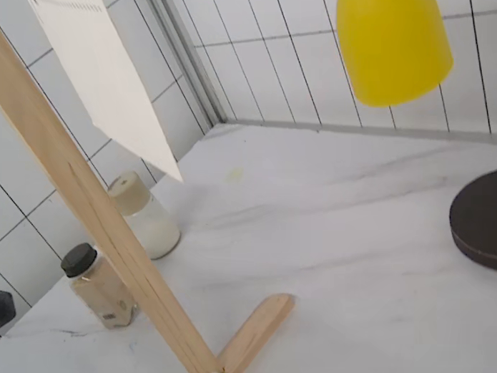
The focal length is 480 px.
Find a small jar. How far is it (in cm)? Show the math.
Pixel: (151, 220)
Edge pixels: (121, 175), (170, 251)
Apparent span = √((170 - 121)² + (251 - 175)²) = 90 px
Actual span ≈ 12.2 cm
Distance = focal length × actual span / apparent span = 480 × 12.2 / 90 = 65.1 cm
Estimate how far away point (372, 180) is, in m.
0.61
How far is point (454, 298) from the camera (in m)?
0.44
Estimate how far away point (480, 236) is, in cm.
44.8
